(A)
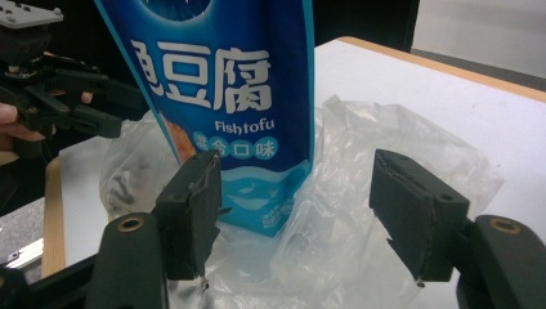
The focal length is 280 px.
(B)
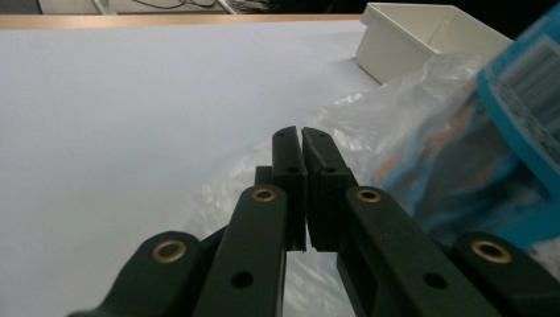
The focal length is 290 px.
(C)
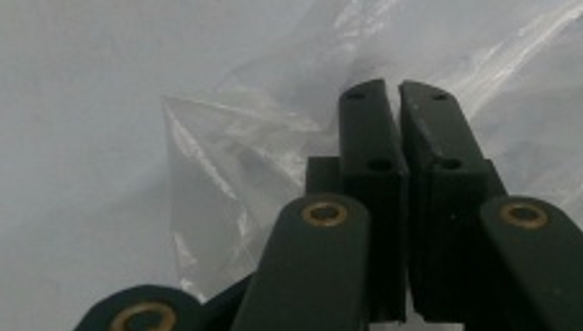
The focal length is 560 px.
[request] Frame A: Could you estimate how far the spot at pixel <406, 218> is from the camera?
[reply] It's 7.9 cm away.
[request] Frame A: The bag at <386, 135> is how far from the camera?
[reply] The depth is 31.5 cm.
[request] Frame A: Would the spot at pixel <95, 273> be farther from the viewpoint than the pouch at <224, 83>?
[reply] Nope
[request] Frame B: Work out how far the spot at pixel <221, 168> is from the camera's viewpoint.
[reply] Looks like 24.1 cm.
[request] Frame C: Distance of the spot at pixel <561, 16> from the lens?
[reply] Looks like 14.9 cm.
